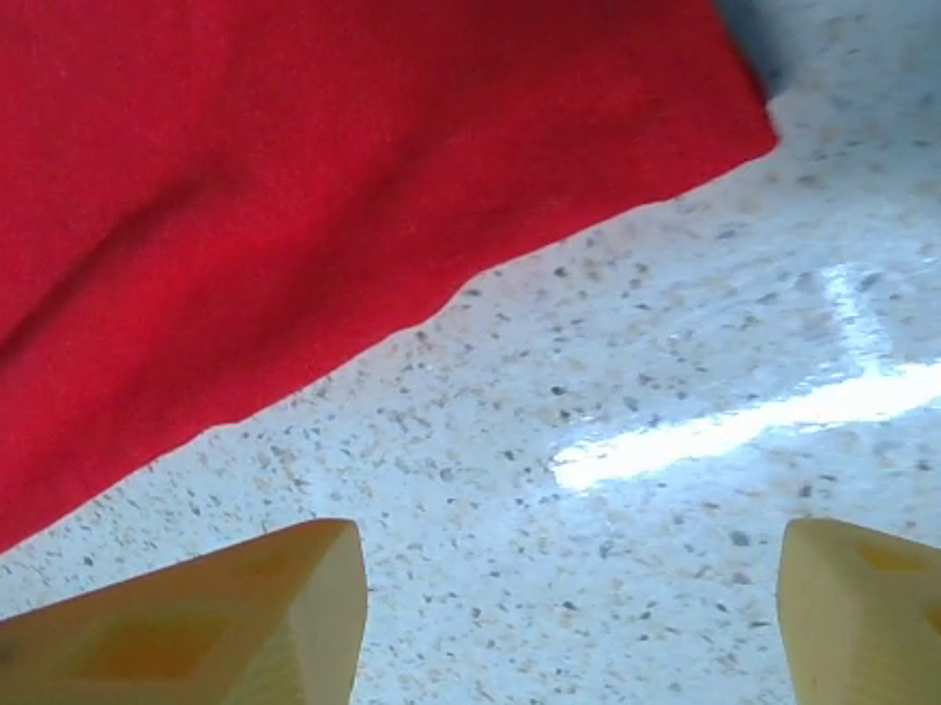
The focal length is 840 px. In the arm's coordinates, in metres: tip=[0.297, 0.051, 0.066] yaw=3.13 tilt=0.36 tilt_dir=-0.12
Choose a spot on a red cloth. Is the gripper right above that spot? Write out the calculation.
Red cloth: at (269, 29)
Where the gripper would land: (687, 320)
Error right in the image ≈ -0.074 m
Error up in the image ≈ 0.045 m
Image right, in the arm's axes = (cos(yaw), sin(yaw)) = (cos(3.13), sin(3.13)) = (-1.000, 0.012)
Image up, in the arm's axes = (-sin(yaw), cos(yaw)) = (-0.012, -1.000)
Move = error right × image right + error up × image up = -0.074 × (-1.000, 0.012) + 0.045 × (-0.012, -1.000) = (0.073, -0.046) m
Goal = tip + move = (0.297, 0.051) + (0.073, -0.046) = (0.370, 0.005) m
Length of the move = √(0.073² + (-0.046)²) = 0.086 m
Lined up (within 0.02 m)? 0.086 ≥ 0.02, so no
